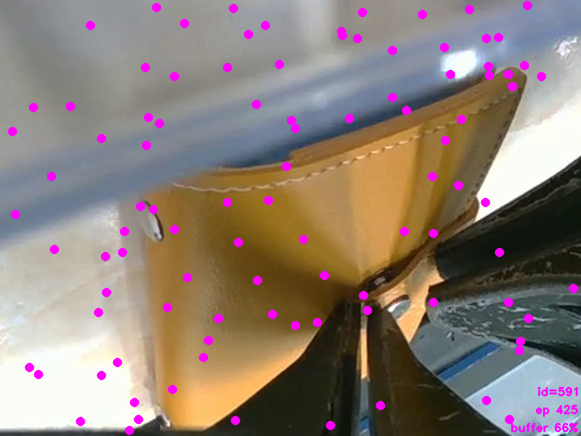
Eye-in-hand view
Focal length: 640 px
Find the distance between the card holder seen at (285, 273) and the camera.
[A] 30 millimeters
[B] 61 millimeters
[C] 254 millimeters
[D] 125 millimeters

D

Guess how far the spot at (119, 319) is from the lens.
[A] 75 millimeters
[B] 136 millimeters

B

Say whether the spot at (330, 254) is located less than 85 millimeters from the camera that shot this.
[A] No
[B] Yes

A

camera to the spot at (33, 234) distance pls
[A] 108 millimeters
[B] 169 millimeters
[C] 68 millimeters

A

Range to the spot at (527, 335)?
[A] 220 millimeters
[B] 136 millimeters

B

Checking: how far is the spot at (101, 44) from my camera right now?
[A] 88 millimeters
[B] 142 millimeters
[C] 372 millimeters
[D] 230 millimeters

A

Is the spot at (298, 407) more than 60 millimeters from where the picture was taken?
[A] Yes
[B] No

A

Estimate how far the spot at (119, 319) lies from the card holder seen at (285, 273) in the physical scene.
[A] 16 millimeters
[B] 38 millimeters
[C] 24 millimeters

B

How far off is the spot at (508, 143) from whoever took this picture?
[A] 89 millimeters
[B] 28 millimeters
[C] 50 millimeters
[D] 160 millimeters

D

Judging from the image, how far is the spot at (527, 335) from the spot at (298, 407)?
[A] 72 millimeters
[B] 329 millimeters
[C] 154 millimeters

A

